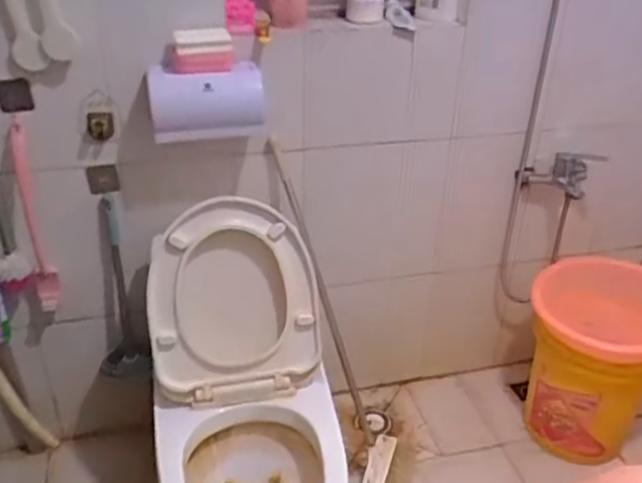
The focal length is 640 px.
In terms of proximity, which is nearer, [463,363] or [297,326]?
[297,326]

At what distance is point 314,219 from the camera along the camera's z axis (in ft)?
5.114

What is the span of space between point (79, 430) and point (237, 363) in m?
0.624

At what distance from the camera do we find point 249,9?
1.191 m

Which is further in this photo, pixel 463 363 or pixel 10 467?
pixel 463 363

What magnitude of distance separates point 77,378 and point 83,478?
9.68 inches

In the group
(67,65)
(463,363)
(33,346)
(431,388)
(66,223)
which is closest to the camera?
(67,65)

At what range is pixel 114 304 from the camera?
1455 millimetres

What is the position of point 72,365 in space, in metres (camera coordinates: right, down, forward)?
(-0.584, 0.291, 1.500)

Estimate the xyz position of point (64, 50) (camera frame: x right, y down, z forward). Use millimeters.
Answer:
(-464, -345, 1155)

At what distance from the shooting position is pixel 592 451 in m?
1.534

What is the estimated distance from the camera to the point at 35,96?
120.0 centimetres

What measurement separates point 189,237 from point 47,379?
636 millimetres

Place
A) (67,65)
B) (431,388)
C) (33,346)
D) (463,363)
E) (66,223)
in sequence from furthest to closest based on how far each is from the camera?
(463,363) > (431,388) > (33,346) > (66,223) > (67,65)

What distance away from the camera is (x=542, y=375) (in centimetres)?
152.6

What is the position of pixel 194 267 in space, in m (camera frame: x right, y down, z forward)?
(-0.234, 0.047, 1.179)

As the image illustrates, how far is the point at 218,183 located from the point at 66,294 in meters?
0.419

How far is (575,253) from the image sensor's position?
5.284 feet

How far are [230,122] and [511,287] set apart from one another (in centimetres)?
85.4

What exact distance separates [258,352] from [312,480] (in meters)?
0.279

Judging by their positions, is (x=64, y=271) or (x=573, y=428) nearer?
(x=64, y=271)

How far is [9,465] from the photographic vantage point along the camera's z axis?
1.505 metres

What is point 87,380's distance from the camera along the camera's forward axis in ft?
5.028
